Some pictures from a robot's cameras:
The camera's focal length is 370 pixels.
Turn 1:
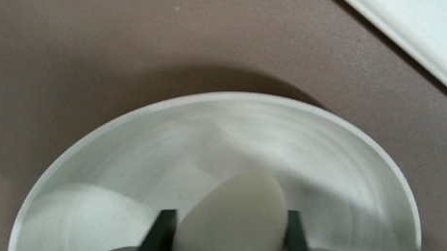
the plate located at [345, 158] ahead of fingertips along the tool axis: 0.4 inches.
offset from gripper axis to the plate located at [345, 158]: Right by 2.1 inches; up by 1.4 inches.
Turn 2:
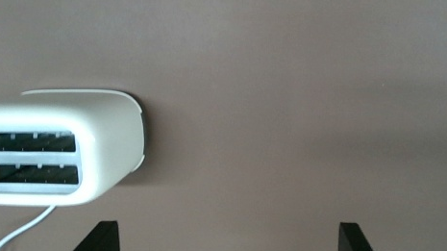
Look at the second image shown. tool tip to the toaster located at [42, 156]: 15.5 inches.
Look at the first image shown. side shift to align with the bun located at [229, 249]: Right by 0.1 inches.
